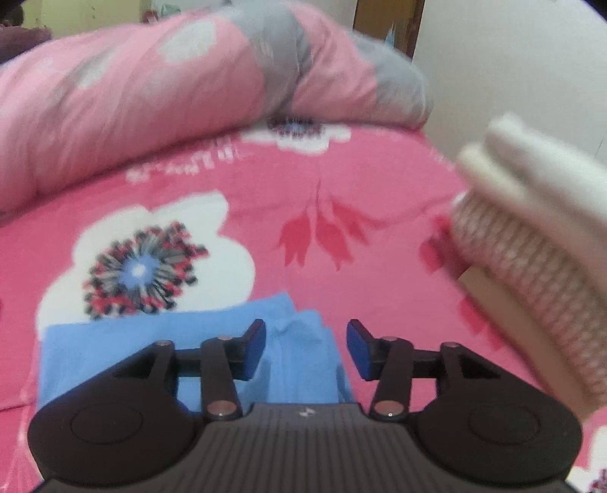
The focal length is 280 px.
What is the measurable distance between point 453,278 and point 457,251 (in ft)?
0.15

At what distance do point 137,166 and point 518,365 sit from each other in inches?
22.31

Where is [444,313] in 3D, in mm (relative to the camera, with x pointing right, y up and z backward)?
(141, -56, -259)

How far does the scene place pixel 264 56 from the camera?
0.38 m

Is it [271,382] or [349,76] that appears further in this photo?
[349,76]

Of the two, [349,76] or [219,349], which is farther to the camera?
[349,76]

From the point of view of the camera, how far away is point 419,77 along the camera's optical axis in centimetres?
57.4

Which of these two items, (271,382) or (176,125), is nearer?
(271,382)

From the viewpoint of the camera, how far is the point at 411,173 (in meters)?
0.46

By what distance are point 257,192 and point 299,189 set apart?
0.06 meters

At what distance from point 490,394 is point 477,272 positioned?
0.852 feet

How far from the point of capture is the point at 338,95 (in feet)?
1.69

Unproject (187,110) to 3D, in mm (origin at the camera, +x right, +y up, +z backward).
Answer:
(-180, 226, -363)

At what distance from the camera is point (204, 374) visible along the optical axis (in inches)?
2.85

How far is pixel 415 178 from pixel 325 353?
1.199 ft

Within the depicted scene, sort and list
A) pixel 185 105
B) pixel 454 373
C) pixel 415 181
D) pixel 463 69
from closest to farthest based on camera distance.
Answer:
pixel 454 373, pixel 185 105, pixel 415 181, pixel 463 69

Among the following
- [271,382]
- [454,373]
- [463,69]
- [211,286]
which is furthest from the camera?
[463,69]

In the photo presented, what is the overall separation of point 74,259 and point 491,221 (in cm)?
44.5

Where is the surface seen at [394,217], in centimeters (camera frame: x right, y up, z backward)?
(11.8, 5.4, -35.9)

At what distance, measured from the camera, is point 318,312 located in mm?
246

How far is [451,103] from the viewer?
121.4cm

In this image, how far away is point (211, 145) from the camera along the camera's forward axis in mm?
435

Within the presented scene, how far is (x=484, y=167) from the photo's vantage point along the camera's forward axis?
214 millimetres
